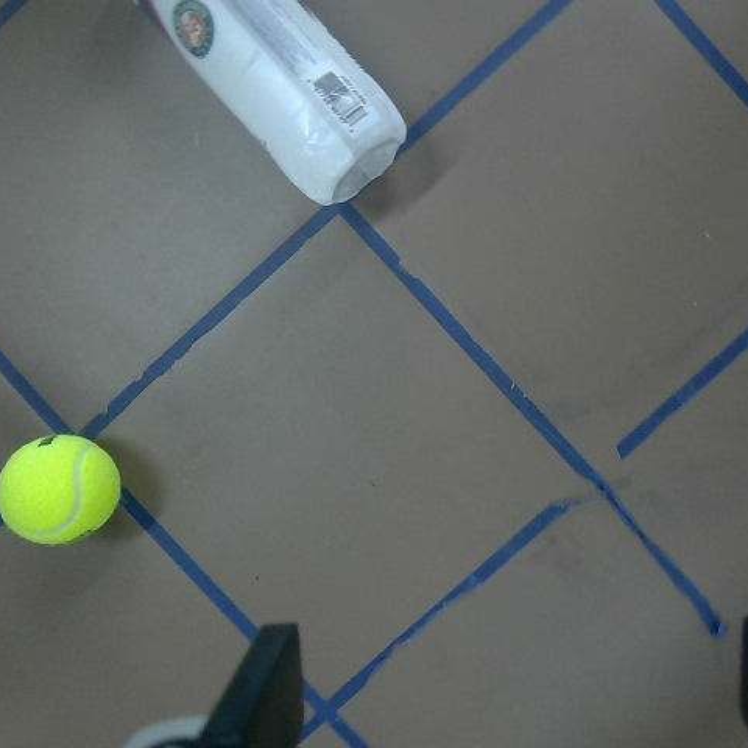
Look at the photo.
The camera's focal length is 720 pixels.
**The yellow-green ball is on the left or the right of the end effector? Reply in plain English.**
Compared with the jaws, the yellow-green ball is off to the left.

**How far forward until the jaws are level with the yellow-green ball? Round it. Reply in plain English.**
Looking down the gripper's axis, the fingertips are behind the yellow-green ball by 0.26 meters.

